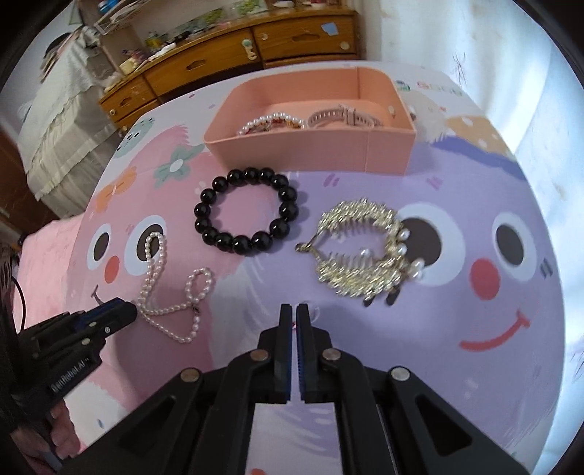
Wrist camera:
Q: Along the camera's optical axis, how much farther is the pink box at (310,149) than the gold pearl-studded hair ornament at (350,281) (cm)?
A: 2.5
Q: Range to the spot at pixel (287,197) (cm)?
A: 17.0
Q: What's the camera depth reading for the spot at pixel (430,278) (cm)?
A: 13.6
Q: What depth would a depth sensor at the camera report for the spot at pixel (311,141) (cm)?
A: 15.6
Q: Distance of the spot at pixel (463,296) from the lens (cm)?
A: 12.5
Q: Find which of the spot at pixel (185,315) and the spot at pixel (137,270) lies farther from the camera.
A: spot at pixel (137,270)
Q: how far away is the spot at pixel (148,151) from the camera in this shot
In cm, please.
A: 27.5
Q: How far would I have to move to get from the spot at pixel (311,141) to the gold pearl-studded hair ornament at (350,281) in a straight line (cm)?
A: 10.6
